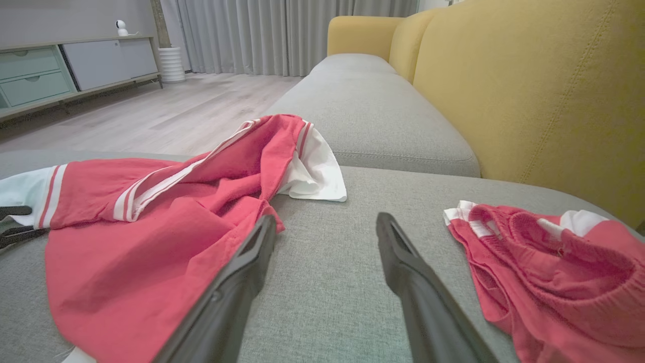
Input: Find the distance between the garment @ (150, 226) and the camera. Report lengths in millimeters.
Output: It's roughly 187 millimeters from the lens.
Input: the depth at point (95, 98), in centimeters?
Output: 223.0 centimeters from the camera.
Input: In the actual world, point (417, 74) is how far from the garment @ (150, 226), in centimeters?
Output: About 139.9 centimeters.
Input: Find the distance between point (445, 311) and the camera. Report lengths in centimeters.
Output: I'd say 6.3 centimeters.
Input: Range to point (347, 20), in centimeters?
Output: About 229.0 centimeters.
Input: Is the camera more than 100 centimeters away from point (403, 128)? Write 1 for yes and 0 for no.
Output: 0
